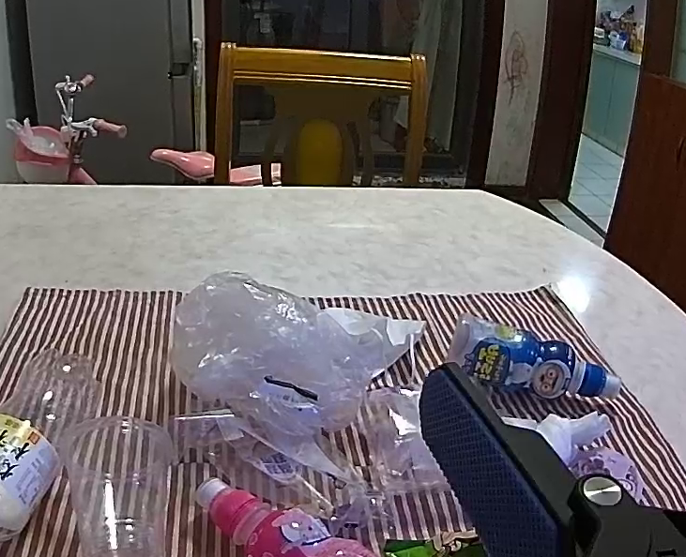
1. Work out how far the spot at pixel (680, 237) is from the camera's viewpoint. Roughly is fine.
Approx. 2.01 meters
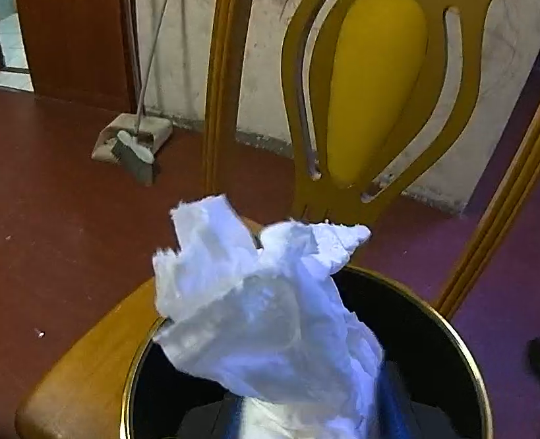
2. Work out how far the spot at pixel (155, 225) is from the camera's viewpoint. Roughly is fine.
Approx. 1.24 meters
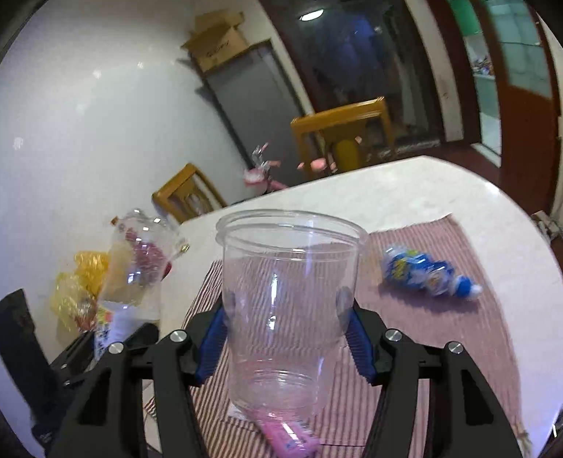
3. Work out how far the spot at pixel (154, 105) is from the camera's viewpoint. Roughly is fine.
Approx. 1.08 meters
